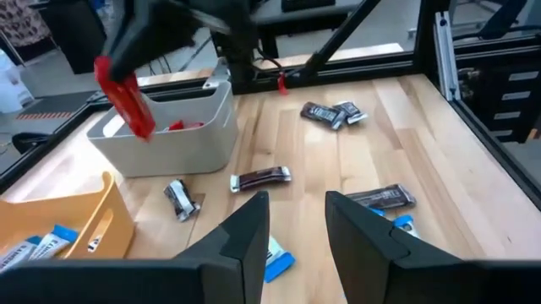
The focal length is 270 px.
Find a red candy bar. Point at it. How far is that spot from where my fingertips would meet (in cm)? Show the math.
Where the fingertips would meet: pixel (298, 202), depth ≈ 11.0 cm
Red candy bar: pixel (125, 95), depth ≈ 24.5 cm
Ahead = object depth - fingertip depth = 24.5 - 11.0 = 13.5 cm
Right of the fingertips ≈ -14.3 cm
Down from the fingertips ≈ -7.2 cm
Straight-line distance = √(ahead² + right² + down²) = √(13.5² + (-14.3)² + (-7.2)²) = 20.9 cm
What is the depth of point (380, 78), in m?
0.531
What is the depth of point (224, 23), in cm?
20.3
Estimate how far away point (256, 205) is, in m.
0.089
